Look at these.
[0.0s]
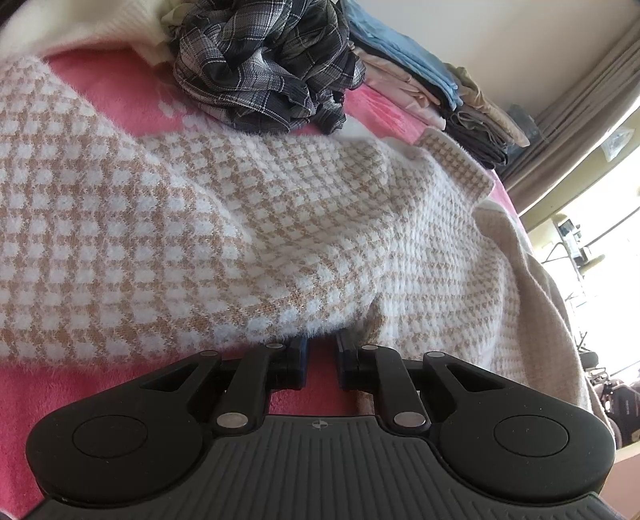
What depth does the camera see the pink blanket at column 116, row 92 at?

From where the picture was taken, the pink blanket at column 116, row 92 is about 5.7 inches away.

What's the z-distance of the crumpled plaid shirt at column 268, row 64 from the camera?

From where the picture was taken, the crumpled plaid shirt at column 268, row 64 is about 7.2 inches away.

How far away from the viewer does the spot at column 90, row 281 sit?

From the lens, the spot at column 90, row 281 is about 3.7 inches away.

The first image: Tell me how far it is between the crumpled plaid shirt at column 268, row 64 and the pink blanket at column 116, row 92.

The actual distance between the crumpled plaid shirt at column 268, row 64 and the pink blanket at column 116, row 92 is close to 4.4 inches.

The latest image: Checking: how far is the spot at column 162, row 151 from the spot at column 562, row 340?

A string stretched from the spot at column 162, row 151 to the spot at column 562, row 340 would measure 17.7 inches.

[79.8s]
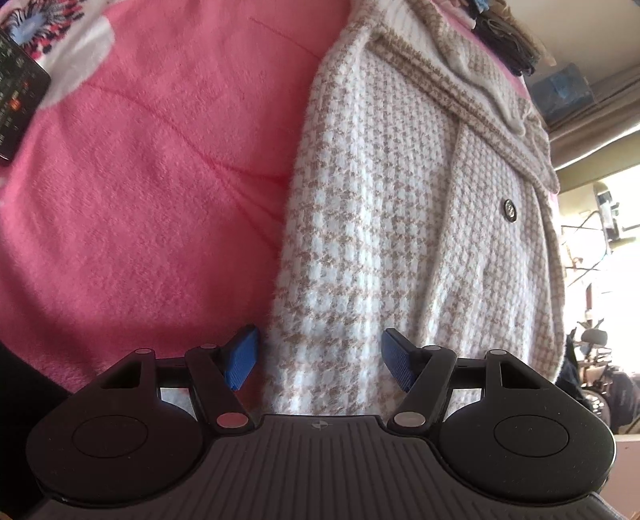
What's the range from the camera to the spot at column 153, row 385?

The camera is separated from the spot at column 153, row 385 by 2.7 inches.

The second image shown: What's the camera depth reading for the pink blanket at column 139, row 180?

Measured from the camera, the pink blanket at column 139, row 180 is 5.4 inches away.

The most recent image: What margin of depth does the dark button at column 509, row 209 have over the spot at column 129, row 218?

The dark button at column 509, row 209 is farther from the camera than the spot at column 129, row 218 by 6.2 inches.

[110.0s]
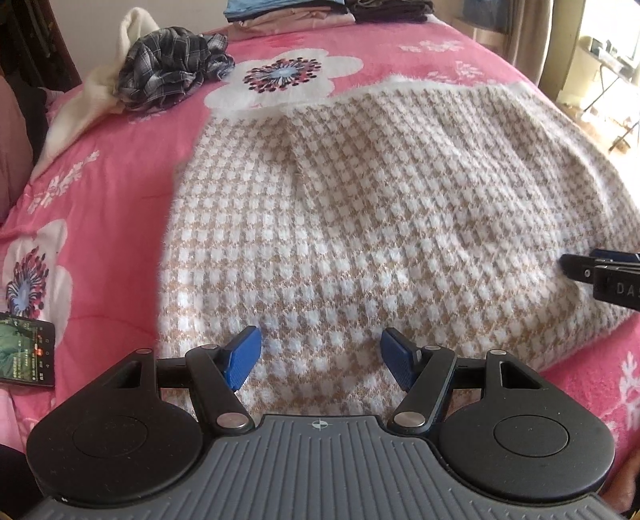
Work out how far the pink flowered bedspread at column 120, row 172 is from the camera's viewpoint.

Seen from the camera, the pink flowered bedspread at column 120, row 172 lies at a depth of 11.4 inches.

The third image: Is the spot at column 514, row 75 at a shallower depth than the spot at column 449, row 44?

yes

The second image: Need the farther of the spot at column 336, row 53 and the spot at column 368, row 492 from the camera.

Measured from the camera, the farther of the spot at column 336, row 53 and the spot at column 368, row 492 is the spot at column 336, row 53.

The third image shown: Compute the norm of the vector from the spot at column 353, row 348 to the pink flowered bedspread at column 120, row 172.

The vector from the spot at column 353, row 348 to the pink flowered bedspread at column 120, row 172 has a length of 13.0 inches.

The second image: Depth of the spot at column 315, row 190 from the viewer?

The distance from the camera to the spot at column 315, row 190 is 6.6 inches.

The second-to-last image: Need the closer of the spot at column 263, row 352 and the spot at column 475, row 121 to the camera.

From the camera's viewpoint, the closer of the spot at column 263, row 352 and the spot at column 475, row 121 is the spot at column 263, row 352.

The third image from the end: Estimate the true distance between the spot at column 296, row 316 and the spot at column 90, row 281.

The actual distance between the spot at column 296, row 316 and the spot at column 90, row 281 is close to 3.5 inches.

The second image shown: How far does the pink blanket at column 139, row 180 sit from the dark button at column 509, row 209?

In the real scene, the dark button at column 509, row 209 and the pink blanket at column 139, row 180 are separated by 13.6 inches, point to point.

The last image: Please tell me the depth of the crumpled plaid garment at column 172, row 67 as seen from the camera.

The distance between the camera and the crumpled plaid garment at column 172, row 67 comes out to 13.6 inches.

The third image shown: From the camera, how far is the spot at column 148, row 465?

Measured from the camera, the spot at column 148, row 465 is 1.7 inches away.

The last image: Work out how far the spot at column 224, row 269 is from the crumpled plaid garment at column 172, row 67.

The distance separating the spot at column 224, row 269 and the crumpled plaid garment at column 172, row 67 is roughly 15.7 inches.

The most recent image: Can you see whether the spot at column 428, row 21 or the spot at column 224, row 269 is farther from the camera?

Comparing the spot at column 428, row 21 with the spot at column 224, row 269, the object at greater depth is the spot at column 428, row 21.

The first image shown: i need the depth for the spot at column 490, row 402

The depth of the spot at column 490, row 402 is 2.4 inches.

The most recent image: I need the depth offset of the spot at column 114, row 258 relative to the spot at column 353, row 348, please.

The spot at column 114, row 258 is farther from the camera than the spot at column 353, row 348 by 2.9 inches.

